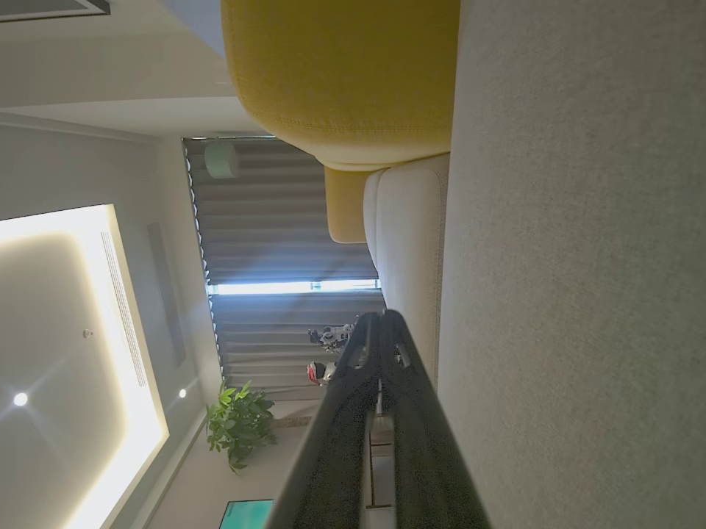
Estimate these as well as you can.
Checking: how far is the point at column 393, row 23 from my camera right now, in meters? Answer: Roughly 0.513 m
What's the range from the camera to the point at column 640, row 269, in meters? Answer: Roughly 0.133 m
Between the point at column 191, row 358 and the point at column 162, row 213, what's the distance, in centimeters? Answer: Roughly 165.7 cm
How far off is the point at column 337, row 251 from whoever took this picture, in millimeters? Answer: Roughly 3969 mm
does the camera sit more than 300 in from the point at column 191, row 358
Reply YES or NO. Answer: NO
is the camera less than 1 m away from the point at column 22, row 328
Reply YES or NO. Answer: NO
